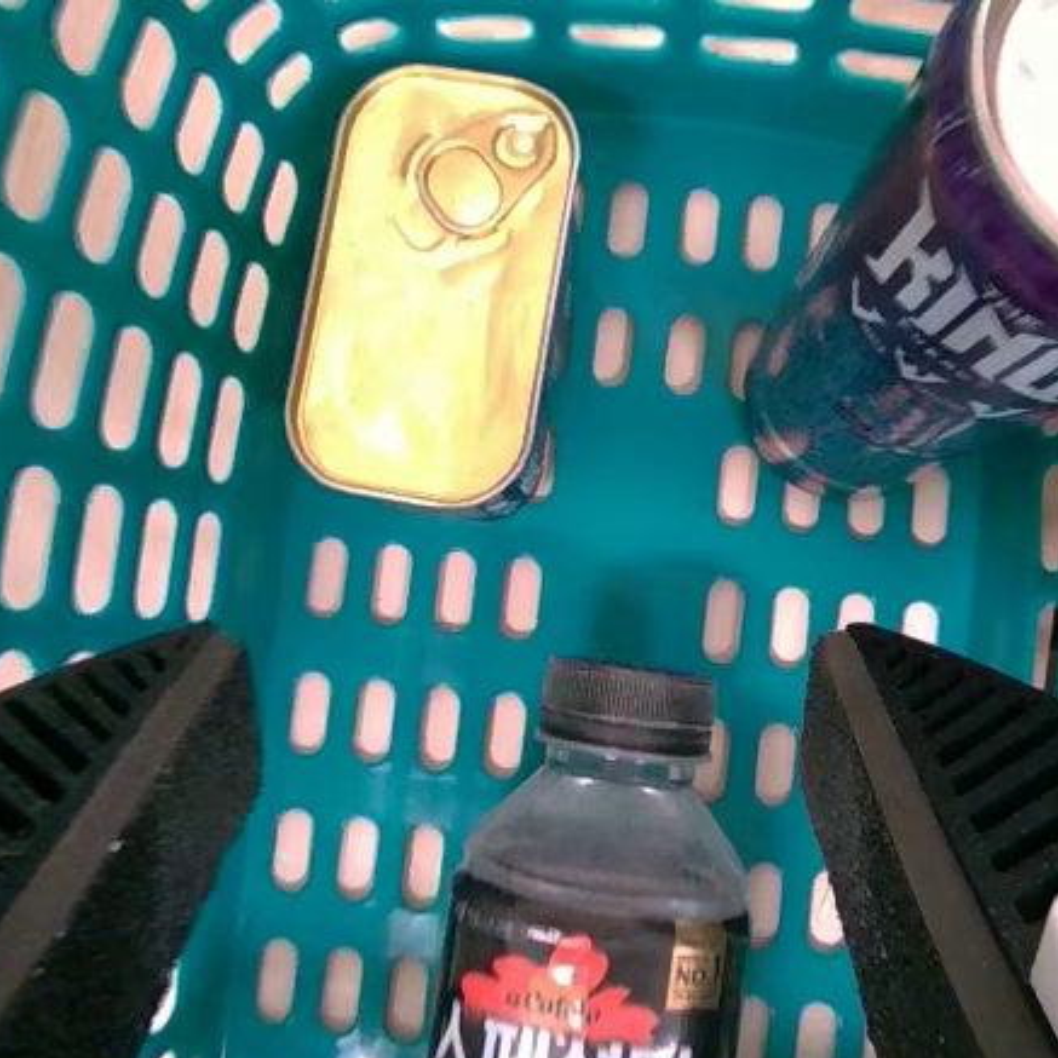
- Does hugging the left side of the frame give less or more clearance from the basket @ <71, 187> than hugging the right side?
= less
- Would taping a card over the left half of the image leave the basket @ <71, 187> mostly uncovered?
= no
